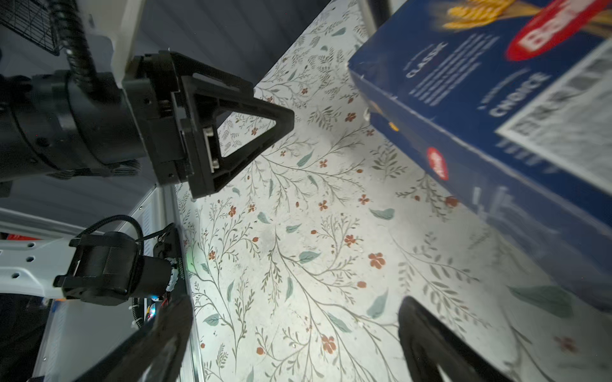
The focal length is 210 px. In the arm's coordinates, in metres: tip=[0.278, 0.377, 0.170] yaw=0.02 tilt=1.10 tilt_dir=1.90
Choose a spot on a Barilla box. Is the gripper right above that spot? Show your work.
Barilla box: at (483, 80)
Where the gripper would land: (374, 316)
Offset right in the picture ≈ 0.106 m
Offset up in the picture ≈ 0.097 m
Picture right, in the arm's axes = (cos(yaw), sin(yaw)) = (cos(0.02), sin(0.02)) = (1.000, 0.020)
Picture up, in the arm's axes = (-sin(yaw), cos(yaw)) = (-0.020, 1.000)
Move = offset right · picture right + offset up · picture up = 0.106 · (1.000, 0.020) + 0.097 · (-0.020, 1.000) = (0.104, 0.099) m
Goal = tip + move = (0.278, 0.377) + (0.104, 0.099) = (0.382, 0.476) m
Length of the move = √(0.104² + 0.099²) = 0.144 m
Lined up (within 0.02 m)? 0.144 ≥ 0.02, so no
